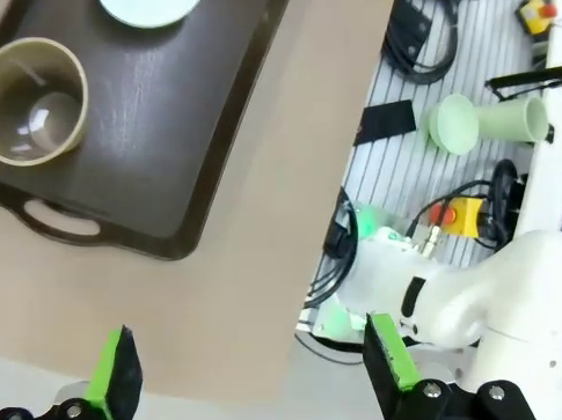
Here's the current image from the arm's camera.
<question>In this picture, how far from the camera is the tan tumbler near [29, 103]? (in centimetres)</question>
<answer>Around 36.5 cm</answer>
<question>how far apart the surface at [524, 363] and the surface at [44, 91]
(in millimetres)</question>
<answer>Around 568 mm</answer>
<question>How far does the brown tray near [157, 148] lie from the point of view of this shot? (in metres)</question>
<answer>Around 0.430 m</answer>
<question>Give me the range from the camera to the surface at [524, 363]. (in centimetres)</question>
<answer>Around 36.8 cm</answer>
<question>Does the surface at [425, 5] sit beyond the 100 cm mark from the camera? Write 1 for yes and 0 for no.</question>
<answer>0</answer>
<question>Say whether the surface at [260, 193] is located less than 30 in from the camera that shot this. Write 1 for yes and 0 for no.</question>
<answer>1</answer>
